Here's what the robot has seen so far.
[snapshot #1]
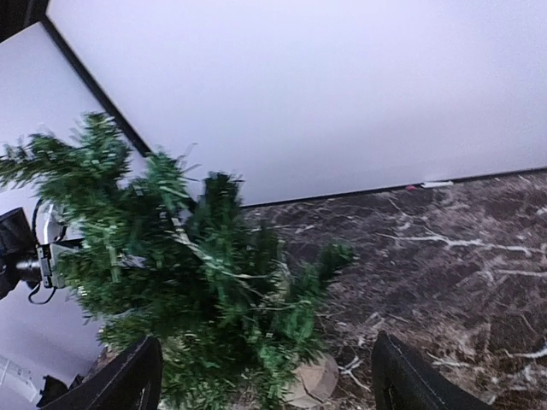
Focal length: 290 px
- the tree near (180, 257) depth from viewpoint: 8 inches.
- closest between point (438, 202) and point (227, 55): Point (438, 202).
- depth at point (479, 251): 14 inches.
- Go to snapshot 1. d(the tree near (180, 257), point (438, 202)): 18 inches.
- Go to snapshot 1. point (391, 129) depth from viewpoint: 20 inches.
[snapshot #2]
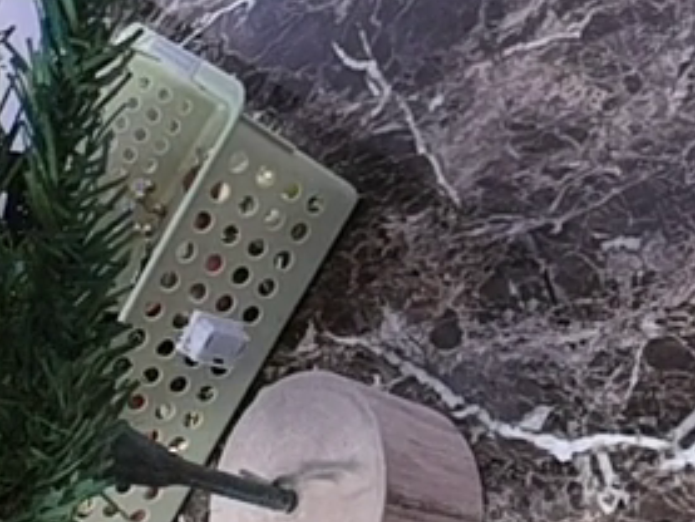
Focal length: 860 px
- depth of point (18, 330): 7 inches.
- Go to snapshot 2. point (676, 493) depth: 10 inches.
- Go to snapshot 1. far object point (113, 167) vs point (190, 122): Point (190, 122).
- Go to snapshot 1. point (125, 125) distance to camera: 35 inches.
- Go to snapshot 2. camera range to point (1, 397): 7 inches.
